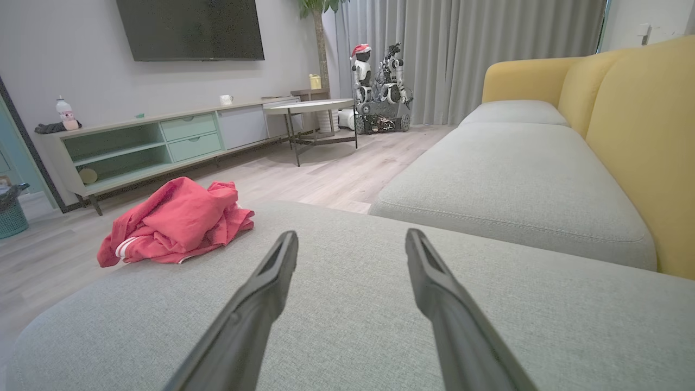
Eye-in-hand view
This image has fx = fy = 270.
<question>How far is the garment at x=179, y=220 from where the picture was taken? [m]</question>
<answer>0.405</answer>
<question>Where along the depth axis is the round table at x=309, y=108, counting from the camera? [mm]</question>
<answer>2096</answer>
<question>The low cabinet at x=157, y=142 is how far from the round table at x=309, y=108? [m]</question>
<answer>1.139</answer>
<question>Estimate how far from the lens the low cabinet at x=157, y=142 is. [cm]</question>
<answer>191.1</answer>
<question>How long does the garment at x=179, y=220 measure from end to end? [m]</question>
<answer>0.249</answer>
